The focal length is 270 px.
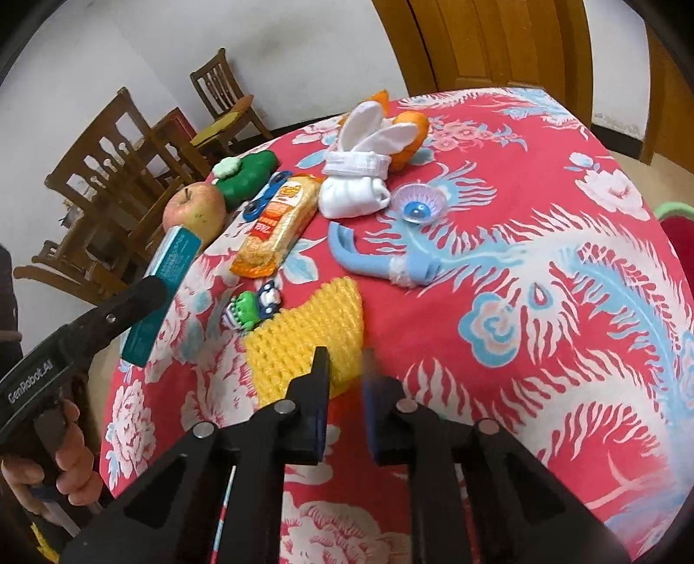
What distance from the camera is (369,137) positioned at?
0.520 ft

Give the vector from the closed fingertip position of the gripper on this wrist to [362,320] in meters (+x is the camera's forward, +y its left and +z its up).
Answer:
(0.005, -0.008, 0.019)

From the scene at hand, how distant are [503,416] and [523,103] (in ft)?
1.08

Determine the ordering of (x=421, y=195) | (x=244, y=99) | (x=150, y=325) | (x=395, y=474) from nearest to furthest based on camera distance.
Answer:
(x=395, y=474) < (x=150, y=325) < (x=421, y=195) < (x=244, y=99)

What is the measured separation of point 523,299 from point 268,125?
2118 mm

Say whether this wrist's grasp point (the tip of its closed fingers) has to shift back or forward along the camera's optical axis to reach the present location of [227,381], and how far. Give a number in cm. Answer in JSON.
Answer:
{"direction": "forward", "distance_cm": 3.4}

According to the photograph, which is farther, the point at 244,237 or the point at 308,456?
the point at 244,237

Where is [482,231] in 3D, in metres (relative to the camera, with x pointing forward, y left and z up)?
(0.145, -0.085, 0.034)

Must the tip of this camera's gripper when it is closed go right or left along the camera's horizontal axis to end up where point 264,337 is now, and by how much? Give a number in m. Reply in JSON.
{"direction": "left", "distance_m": 0.045}

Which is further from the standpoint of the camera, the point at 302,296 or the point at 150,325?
the point at 302,296

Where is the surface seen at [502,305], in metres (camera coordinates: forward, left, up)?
(0.119, -0.081, -0.010)

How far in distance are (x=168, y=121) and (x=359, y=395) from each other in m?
1.35

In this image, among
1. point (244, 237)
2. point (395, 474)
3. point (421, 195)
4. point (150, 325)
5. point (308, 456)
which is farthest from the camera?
point (244, 237)

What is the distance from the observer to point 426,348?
0.12m

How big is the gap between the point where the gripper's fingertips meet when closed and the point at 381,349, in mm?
19

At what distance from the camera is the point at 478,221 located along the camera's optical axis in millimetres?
150

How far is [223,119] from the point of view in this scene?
1317mm

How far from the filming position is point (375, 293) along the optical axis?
15.3cm

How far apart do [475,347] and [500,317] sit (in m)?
0.02

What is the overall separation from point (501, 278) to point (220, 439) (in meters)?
0.14

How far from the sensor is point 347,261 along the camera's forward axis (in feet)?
0.51

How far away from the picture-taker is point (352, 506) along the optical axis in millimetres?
95

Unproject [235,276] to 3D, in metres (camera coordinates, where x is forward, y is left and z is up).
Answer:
(0.217, 0.094, 0.009)

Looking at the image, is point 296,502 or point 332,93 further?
point 332,93

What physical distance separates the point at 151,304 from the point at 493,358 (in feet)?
0.57

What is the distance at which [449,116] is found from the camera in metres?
0.23

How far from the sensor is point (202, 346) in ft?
0.63
